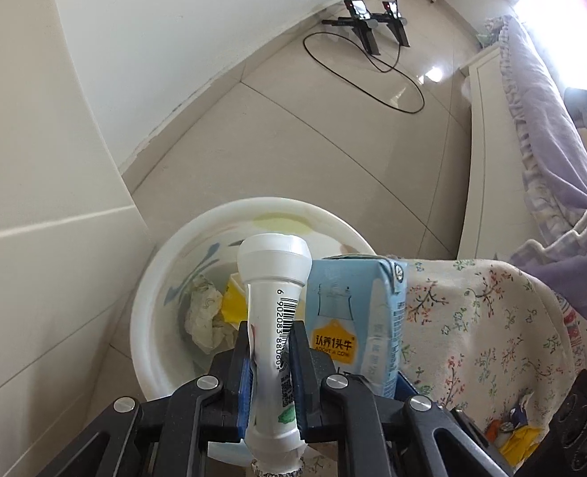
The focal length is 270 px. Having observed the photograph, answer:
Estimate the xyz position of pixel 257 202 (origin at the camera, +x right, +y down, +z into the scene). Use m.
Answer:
(-0.024, -0.024, 0.181)

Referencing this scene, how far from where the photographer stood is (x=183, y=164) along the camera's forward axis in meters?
0.478

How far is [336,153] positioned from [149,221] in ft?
1.418

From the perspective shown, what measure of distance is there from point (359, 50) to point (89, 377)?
3.676ft

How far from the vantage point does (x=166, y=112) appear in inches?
14.77

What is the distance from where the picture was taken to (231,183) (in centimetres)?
50.7

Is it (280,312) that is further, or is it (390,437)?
(280,312)

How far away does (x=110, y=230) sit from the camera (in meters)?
0.199

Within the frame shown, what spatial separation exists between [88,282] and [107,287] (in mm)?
69

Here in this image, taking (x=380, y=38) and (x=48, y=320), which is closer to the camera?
(x=48, y=320)

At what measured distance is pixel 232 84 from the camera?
1.748 feet

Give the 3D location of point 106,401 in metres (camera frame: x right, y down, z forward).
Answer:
(-0.324, 0.279, 0.330)

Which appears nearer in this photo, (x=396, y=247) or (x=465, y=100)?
(x=396, y=247)

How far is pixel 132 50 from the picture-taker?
19.0cm

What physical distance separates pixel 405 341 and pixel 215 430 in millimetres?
231

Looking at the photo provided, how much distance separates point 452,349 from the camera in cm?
20.8

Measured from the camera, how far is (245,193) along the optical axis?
51.4cm

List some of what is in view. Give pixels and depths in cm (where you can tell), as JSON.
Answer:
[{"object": "white bin", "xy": [156, 315]}, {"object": "white bottle", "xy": [275, 297], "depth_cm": 10.5}]
